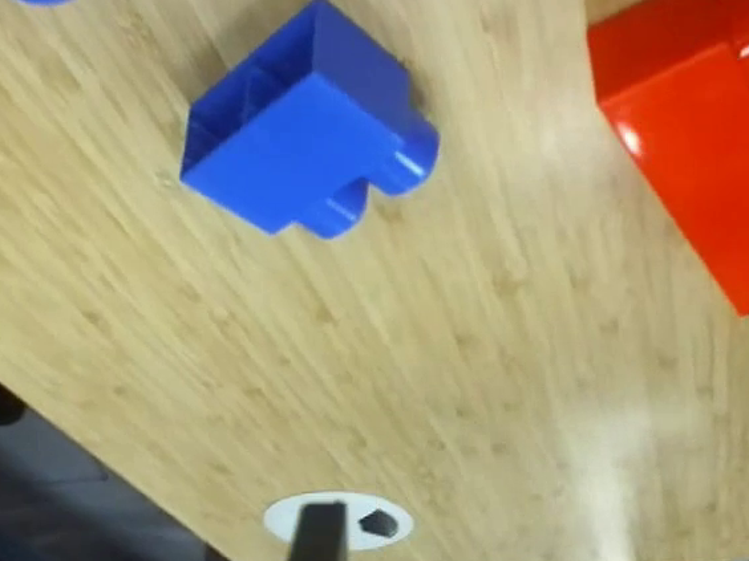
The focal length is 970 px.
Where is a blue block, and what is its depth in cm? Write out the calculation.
Pixel: (307, 129)
Opposite edges: (229, 210), (399, 64)
Apparent size = √((399 - 229)² + (210 - 64)²) = 224 px
Real size ≈ 6.9 cm
Distance = focal length · real size / apparent size = 970 · 6.9 / 224 = 29.9 cm
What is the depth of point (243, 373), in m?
0.459
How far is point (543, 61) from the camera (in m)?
0.297
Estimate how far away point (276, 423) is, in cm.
50.3
